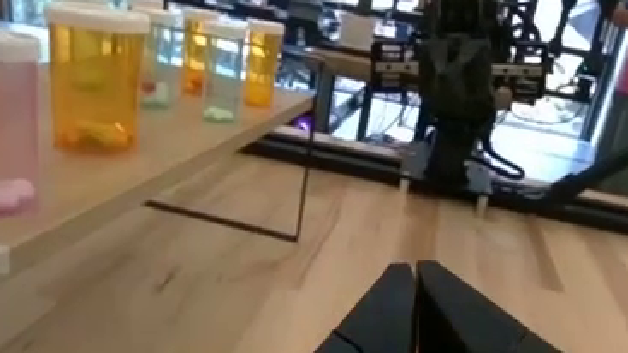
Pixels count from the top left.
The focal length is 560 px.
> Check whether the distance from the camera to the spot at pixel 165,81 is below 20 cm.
No
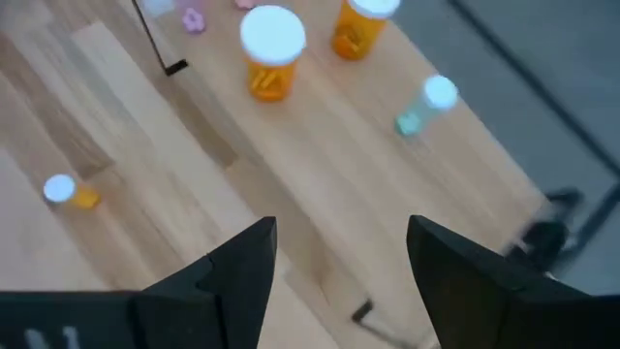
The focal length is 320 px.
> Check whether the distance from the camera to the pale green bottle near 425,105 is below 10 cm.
No
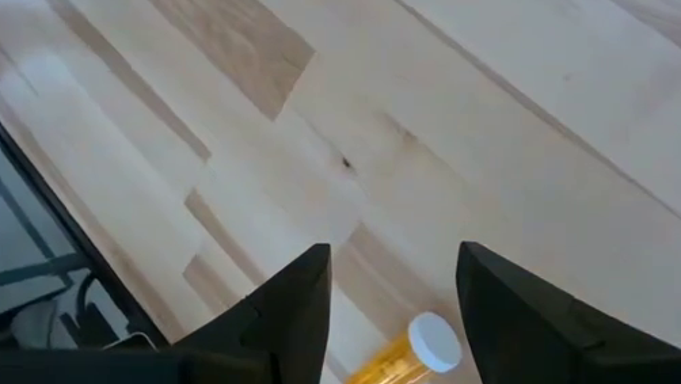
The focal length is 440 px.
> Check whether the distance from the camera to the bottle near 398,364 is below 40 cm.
Yes
